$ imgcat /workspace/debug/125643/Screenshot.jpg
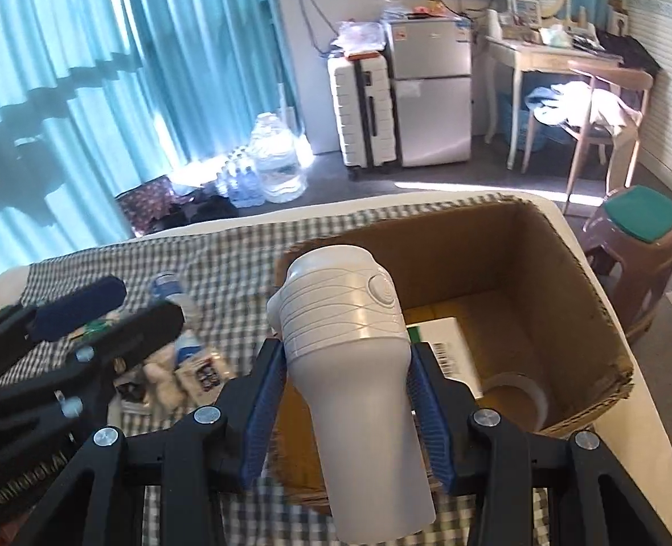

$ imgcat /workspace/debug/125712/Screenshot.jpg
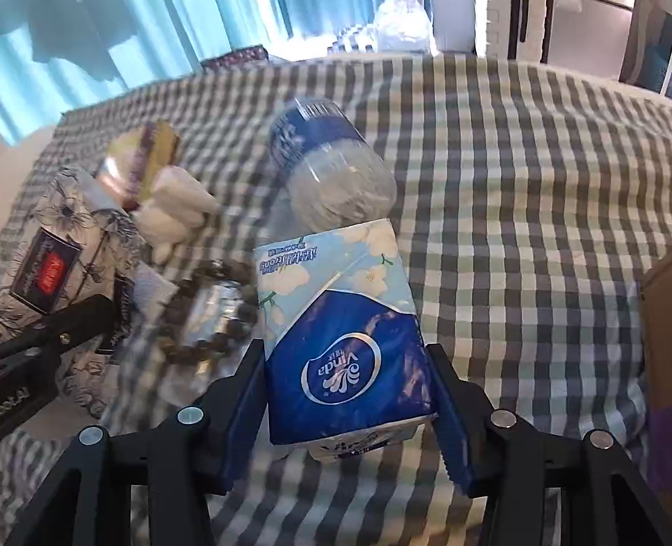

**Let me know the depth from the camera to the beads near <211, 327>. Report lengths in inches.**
The beads near <211, 327> are at a depth of 8.3 in.

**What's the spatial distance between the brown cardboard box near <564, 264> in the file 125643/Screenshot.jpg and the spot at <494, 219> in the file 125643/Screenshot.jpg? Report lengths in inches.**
The Euclidean distance from the brown cardboard box near <564, 264> in the file 125643/Screenshot.jpg to the spot at <494, 219> in the file 125643/Screenshot.jpg measures 3.5 in.

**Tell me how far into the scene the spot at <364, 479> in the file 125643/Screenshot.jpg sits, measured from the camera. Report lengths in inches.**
Along the camera's viewing axis, the spot at <364, 479> in the file 125643/Screenshot.jpg is 3.6 in out.

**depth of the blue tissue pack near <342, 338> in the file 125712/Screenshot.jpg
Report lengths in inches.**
The distance from the camera to the blue tissue pack near <342, 338> in the file 125712/Screenshot.jpg comes out to 4.0 in.

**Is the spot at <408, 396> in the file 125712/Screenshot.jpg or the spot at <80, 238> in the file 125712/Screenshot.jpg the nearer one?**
Comparing the spot at <408, 396> in the file 125712/Screenshot.jpg and the spot at <80, 238> in the file 125712/Screenshot.jpg, the smaller distance from the camera belongs to the spot at <408, 396> in the file 125712/Screenshot.jpg.

